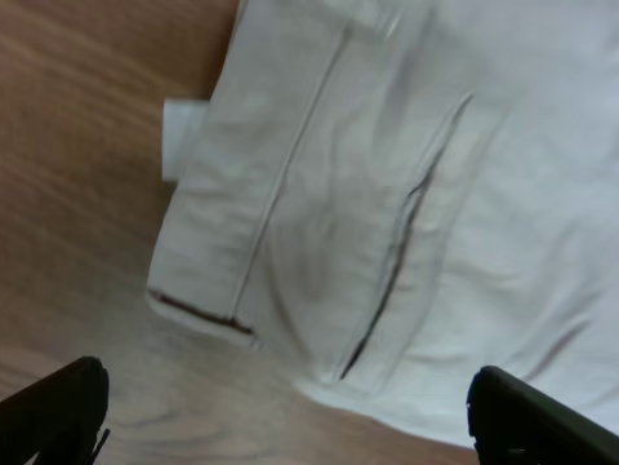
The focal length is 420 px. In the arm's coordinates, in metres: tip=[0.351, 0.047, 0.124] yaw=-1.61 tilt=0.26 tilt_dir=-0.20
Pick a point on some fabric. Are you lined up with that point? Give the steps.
Fabric: at (435, 220)
Going straight down, the gripper lands at: (280, 250)
Offset right in the image: about 0.080 m
Offset up in the image: about 0.017 m
Image right, in the arm's axes = (cos(yaw), sin(yaw)) = (cos(-1.61), sin(-1.61)) = (-0.039, -0.999)
Image up, in the arm's axes = (-sin(yaw), cos(yaw)) = (0.999, -0.039)
Move = offset right * image right + offset up * image up = 0.080 * (-0.039, -0.999) + 0.017 * (0.999, -0.039) = (0.014, -0.081) m
New position = tip + move = (0.351, 0.047) + (0.014, -0.081) = (0.365, -0.034) m
Distance to move = sqrt(0.014^2 + (-0.081)^2) = 0.082 m
Lined up (within 0.02 m)? 0.082 >= 0.02, so no
